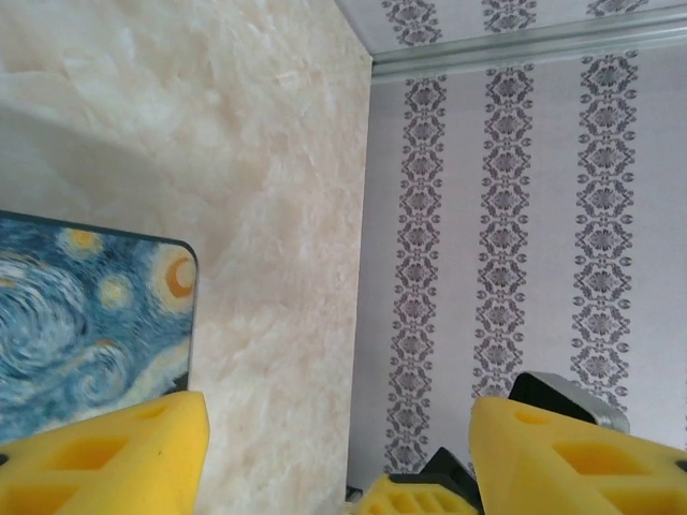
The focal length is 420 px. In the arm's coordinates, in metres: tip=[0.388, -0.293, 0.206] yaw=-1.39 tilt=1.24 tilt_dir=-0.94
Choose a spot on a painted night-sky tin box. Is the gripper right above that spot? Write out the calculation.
Painted night-sky tin box: pixel (99, 300)
Spot straight below the gripper: (5, 360)
Gap right in the picture: about 0.033 m
Gap up in the picture: about 0.015 m
Picture right, in the arm's axes = (cos(yaw), sin(yaw)) = (cos(-1.39), sin(-1.39)) = (0.180, -0.984)
Picture up, in the arm's axes = (-sin(yaw), cos(yaw)) = (0.984, 0.180)
Move = gap right * picture right + gap up * picture up = 0.033 * (0.180, -0.984) + 0.015 * (0.984, 0.180) = (0.021, -0.030) m
Target = tip + move = (0.388, -0.293) + (0.021, -0.030) = (0.409, -0.323) m
Distance to move = sqrt(0.021^2 + (-0.030)^2) = 0.037 m
Lined up (within 0.02 m)? 0.037 >= 0.02, so no
